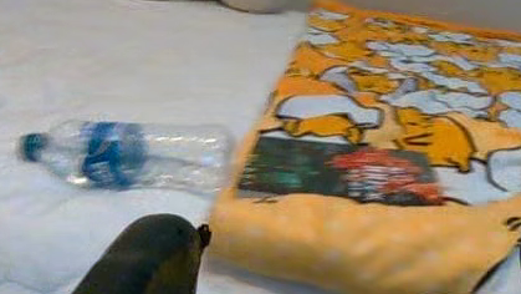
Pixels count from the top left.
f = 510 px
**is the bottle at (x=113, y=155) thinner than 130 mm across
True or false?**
true

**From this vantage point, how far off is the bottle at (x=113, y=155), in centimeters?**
The bottle at (x=113, y=155) sits about 46.6 cm away.

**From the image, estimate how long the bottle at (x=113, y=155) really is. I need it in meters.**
Around 0.199 m, longest side.

